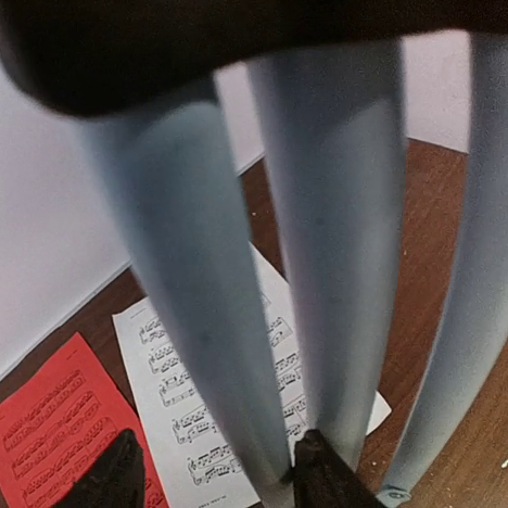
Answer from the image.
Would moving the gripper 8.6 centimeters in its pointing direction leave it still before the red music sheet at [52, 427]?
yes
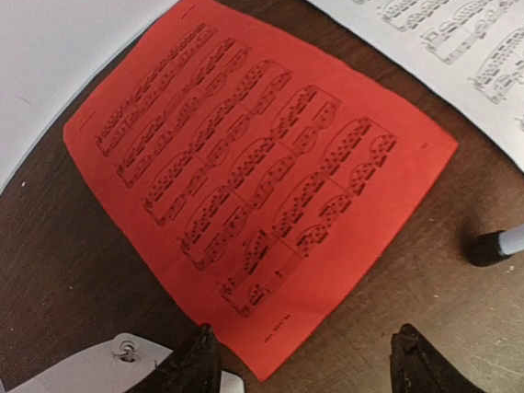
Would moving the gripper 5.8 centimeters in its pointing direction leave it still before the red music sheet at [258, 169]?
yes
